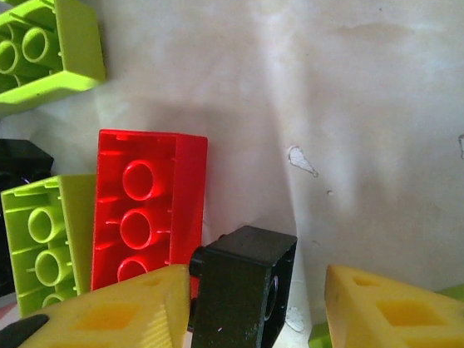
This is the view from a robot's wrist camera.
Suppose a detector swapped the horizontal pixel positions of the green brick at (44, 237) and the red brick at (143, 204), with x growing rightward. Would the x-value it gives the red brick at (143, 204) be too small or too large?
too small

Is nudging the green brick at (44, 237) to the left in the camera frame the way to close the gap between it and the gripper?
no

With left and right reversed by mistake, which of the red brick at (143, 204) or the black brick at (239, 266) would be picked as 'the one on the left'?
the black brick

